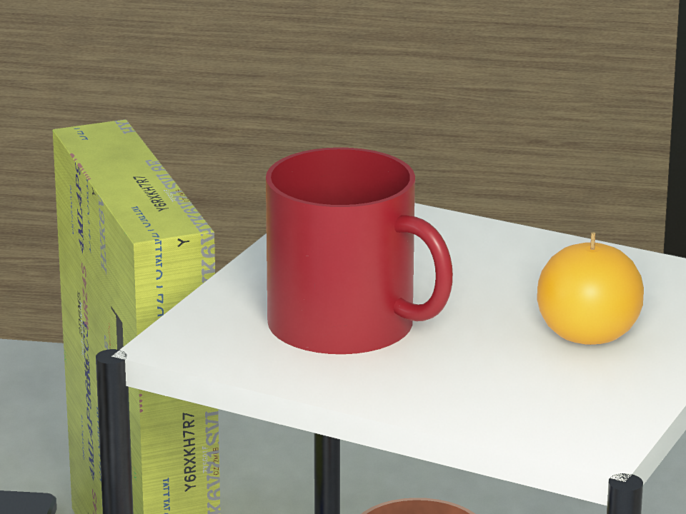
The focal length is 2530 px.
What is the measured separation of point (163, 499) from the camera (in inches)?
65.87

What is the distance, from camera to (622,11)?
5212 mm

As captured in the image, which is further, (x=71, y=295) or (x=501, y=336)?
(x=71, y=295)

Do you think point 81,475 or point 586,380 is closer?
point 586,380

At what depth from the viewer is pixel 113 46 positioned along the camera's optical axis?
502.1cm

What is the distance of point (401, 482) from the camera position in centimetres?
192.7

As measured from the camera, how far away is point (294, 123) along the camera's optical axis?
4.660 meters

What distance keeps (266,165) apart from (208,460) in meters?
2.826

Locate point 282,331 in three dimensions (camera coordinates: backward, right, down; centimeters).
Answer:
(-148.5, -3.6, 4.4)

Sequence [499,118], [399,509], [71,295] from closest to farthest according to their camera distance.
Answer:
[399,509] < [71,295] < [499,118]

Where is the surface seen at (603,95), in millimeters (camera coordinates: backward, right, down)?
(-4788, 494, -307)

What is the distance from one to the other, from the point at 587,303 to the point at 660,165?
3070 millimetres

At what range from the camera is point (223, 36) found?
16.635 ft

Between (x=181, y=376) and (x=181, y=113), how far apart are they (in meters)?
3.275

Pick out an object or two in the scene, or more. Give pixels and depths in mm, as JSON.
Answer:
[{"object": "box", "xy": [117, 295], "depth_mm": 1648}]

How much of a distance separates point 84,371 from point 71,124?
2911 mm

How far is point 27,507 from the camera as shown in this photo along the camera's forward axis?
6.125ft

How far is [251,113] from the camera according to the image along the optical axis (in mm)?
4703
